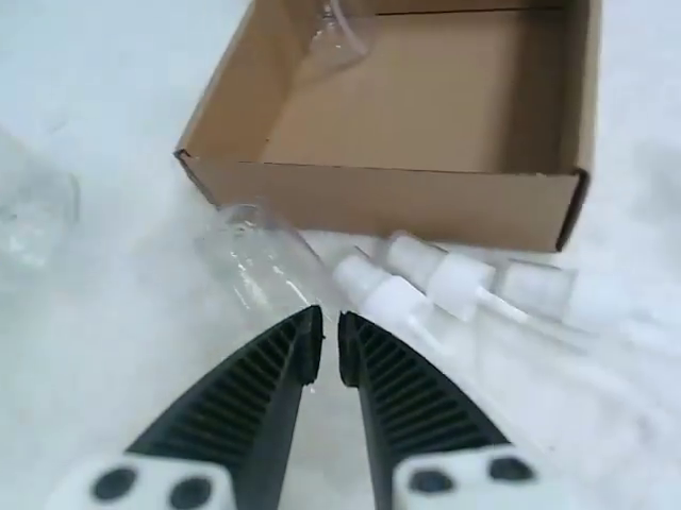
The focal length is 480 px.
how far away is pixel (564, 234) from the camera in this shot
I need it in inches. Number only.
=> 9.0
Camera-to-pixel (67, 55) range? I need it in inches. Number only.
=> 16.4
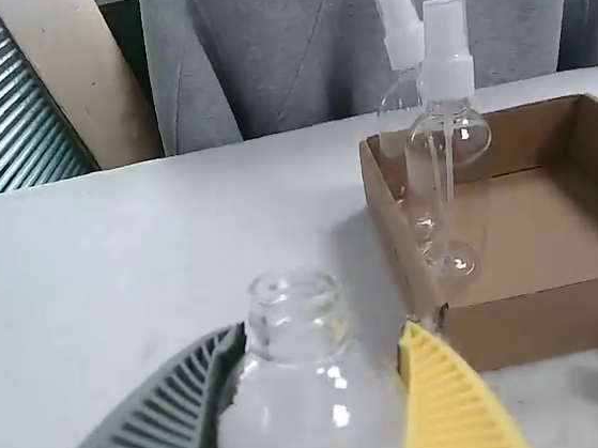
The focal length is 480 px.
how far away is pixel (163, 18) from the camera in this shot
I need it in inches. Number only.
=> 19.8
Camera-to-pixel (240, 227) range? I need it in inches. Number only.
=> 16.4
